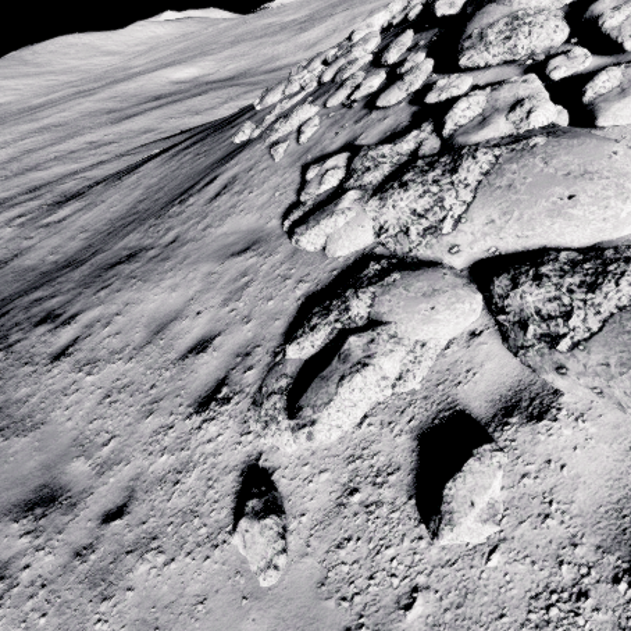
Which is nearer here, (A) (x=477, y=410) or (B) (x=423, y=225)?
(A) (x=477, y=410)

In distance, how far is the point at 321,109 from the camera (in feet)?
31.4

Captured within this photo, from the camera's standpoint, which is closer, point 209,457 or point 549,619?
point 549,619

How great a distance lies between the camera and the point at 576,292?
3.10 m

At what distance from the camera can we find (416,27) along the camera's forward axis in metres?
9.71

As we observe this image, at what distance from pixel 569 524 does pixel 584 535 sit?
0.10 metres

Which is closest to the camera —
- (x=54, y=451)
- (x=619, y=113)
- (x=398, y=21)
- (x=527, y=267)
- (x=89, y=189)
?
(x=527, y=267)

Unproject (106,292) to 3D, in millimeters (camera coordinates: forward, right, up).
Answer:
(8922, -3884, 449)

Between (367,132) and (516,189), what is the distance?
4104 mm

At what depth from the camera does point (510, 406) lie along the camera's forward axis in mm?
3147

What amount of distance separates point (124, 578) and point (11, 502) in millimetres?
2351

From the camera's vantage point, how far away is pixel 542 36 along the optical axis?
17.9ft

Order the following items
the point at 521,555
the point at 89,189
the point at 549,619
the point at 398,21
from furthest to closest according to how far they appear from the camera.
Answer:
the point at 89,189 > the point at 398,21 > the point at 521,555 > the point at 549,619

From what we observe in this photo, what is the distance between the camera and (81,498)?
16.8 feet

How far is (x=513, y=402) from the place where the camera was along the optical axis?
3.15m

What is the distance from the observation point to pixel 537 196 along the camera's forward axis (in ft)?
12.2

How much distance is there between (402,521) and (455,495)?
49 centimetres

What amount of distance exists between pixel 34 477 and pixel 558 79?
793 centimetres

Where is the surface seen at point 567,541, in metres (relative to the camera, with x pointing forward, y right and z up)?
(2.50, 1.51, -1.34)

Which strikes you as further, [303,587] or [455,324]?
[455,324]

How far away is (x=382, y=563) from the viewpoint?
9.93 ft

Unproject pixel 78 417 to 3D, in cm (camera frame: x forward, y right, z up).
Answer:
(631, -309, -135)

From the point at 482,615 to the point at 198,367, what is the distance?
13.3ft
